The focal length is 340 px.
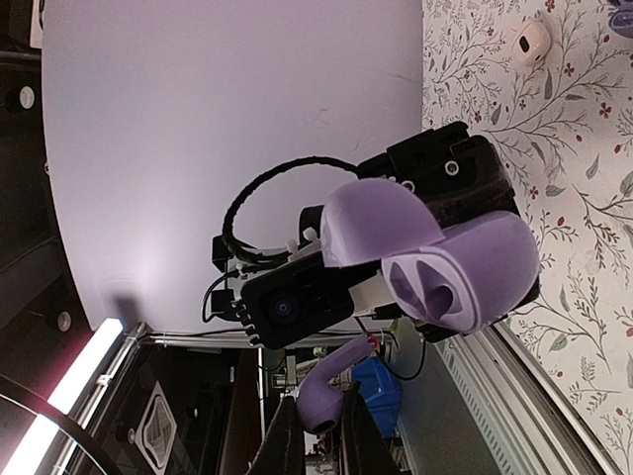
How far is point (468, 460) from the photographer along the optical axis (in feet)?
1.39

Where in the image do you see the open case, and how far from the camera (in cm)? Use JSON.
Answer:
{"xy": [455, 272], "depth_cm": 5.9}

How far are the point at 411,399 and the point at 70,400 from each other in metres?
0.77

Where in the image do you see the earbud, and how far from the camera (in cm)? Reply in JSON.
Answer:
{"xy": [330, 391], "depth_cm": 8.5}

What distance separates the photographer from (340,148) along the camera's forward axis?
738mm

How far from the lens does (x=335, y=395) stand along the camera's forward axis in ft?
0.28

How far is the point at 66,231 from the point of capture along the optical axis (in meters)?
0.75

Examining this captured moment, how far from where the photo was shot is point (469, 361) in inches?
18.18

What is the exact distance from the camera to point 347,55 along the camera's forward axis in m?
0.67

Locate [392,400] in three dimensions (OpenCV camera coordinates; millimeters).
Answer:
(195, 434, 802)

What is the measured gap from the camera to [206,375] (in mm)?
1020

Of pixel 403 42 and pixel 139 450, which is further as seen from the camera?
pixel 139 450

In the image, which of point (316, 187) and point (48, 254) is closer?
point (316, 187)

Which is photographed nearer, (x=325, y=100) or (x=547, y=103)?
(x=547, y=103)

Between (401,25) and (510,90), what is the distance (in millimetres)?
427

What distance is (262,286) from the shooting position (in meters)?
0.15

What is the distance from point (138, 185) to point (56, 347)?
2.19 m

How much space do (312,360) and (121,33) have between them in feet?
4.53

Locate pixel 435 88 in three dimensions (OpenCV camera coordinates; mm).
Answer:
(220, -275, 566)
